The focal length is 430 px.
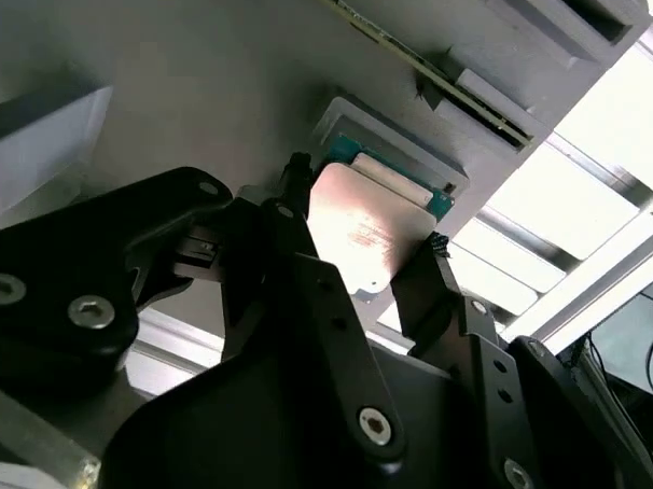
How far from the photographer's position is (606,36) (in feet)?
0.381

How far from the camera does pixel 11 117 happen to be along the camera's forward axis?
11.4 centimetres

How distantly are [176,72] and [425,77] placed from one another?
0.085m

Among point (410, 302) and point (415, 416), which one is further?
point (410, 302)

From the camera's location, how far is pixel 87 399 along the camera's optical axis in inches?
2.41

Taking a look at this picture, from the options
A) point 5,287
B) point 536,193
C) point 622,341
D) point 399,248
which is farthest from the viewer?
point 622,341

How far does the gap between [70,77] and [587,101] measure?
0.603ft

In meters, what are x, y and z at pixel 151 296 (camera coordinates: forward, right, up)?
(0.100, -0.041, -0.012)

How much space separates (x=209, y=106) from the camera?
0.152 m

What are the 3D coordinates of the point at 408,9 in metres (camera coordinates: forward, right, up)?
(0.134, 0.026, 0.074)

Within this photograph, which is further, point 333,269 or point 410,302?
point 410,302

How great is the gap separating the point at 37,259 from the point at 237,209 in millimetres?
50

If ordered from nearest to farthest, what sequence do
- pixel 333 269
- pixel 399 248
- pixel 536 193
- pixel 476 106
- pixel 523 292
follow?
1. pixel 333 269
2. pixel 476 106
3. pixel 399 248
4. pixel 536 193
5. pixel 523 292

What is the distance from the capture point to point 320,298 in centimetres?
8.2

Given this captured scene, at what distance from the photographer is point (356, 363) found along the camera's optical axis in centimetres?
7.1

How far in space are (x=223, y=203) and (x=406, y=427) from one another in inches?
2.56

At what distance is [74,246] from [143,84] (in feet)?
0.315

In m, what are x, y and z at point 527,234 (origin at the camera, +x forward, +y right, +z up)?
(0.187, 0.088, 0.005)

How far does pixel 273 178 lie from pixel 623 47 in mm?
117

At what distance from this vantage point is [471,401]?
8.1cm

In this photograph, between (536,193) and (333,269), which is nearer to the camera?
(333,269)

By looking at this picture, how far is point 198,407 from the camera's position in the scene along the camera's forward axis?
62mm

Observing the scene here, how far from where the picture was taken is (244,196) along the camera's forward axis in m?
0.118
